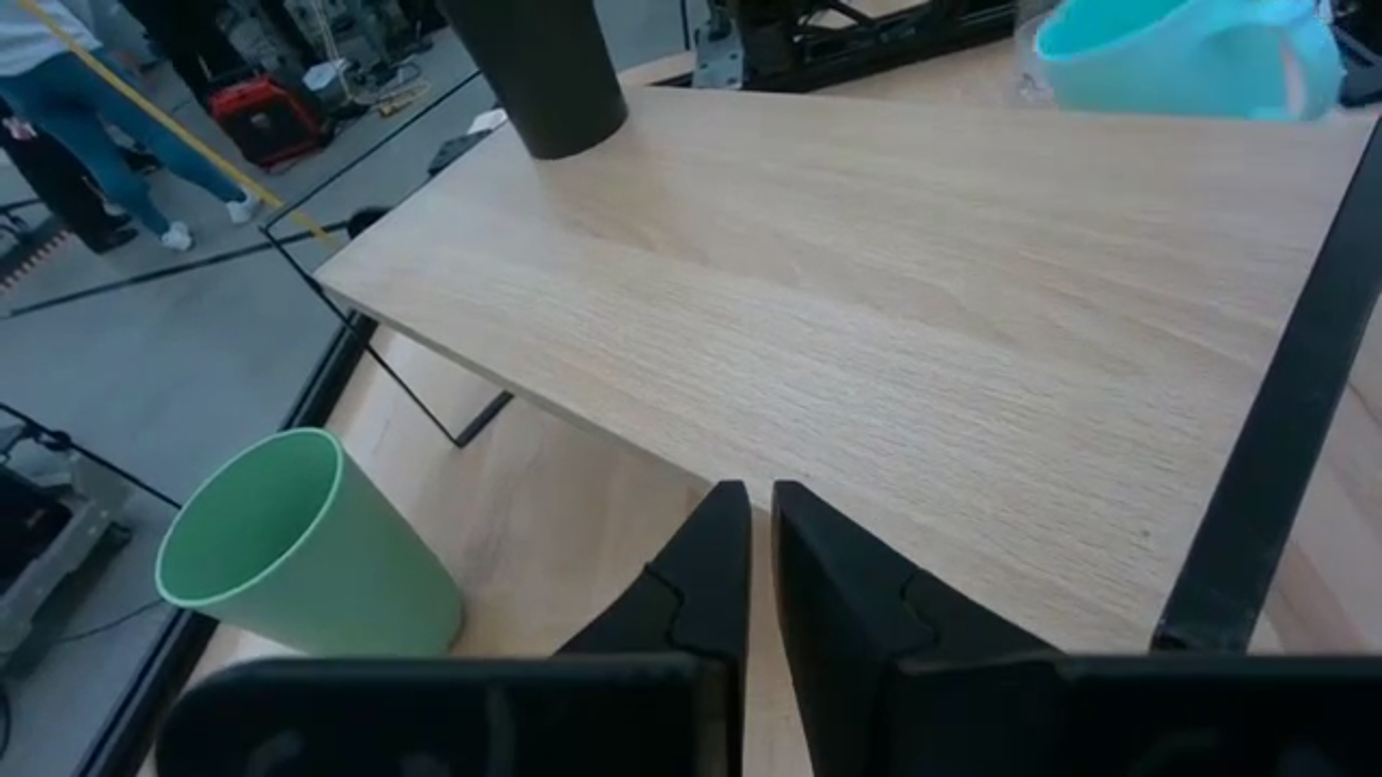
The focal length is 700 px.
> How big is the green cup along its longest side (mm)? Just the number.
129
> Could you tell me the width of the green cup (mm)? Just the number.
80
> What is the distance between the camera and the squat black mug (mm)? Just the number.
321
